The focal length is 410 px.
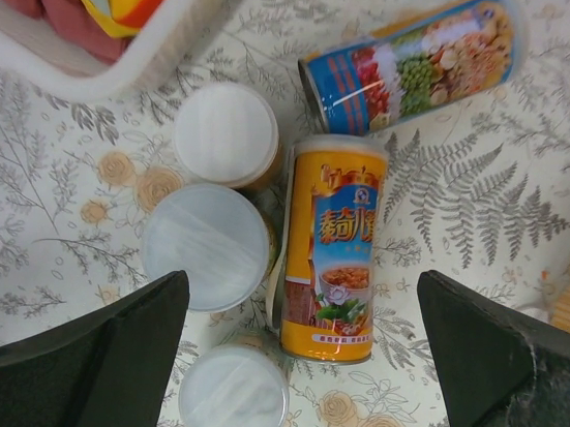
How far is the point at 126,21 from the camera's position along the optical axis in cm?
26.0

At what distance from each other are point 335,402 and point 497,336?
25.4 centimetres

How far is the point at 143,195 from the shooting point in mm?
328

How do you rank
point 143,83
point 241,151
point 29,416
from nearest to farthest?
point 29,416, point 241,151, point 143,83

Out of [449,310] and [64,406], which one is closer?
[64,406]

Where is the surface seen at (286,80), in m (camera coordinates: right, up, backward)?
(0.001, 0.106, -0.325)

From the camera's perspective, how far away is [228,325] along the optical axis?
318 millimetres

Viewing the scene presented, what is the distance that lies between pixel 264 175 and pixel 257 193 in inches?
2.11

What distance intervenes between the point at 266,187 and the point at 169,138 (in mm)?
89

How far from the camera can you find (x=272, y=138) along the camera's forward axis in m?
0.248

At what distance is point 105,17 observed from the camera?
260mm

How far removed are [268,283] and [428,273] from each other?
0.567 ft

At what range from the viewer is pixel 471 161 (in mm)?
310

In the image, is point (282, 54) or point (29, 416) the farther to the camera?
point (282, 54)

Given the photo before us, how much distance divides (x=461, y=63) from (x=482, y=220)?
120mm

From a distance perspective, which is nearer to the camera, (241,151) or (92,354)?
(92,354)

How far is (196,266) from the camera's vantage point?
9.32 inches

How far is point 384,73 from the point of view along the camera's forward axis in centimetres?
25.4

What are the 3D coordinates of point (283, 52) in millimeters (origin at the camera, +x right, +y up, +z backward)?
(-1, 128, -326)

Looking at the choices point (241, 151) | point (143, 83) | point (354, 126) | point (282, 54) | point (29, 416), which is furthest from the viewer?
point (282, 54)

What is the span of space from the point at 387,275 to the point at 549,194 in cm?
14.2

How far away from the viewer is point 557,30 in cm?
31.1

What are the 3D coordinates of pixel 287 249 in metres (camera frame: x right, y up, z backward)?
(0.002, -0.025, -0.274)
